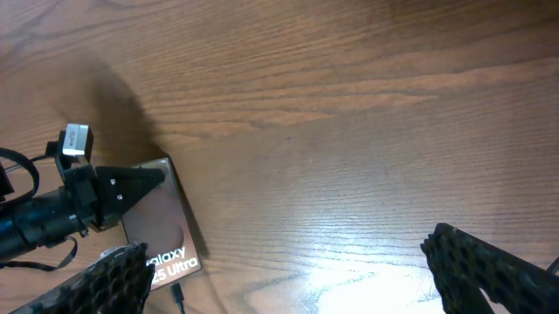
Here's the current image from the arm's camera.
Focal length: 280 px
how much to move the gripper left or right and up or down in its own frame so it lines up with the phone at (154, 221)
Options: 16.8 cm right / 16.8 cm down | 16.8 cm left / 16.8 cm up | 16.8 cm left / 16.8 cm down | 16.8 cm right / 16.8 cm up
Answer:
16.8 cm left / 16.8 cm down
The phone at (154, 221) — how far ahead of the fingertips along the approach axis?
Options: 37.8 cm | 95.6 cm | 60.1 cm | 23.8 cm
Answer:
23.8 cm
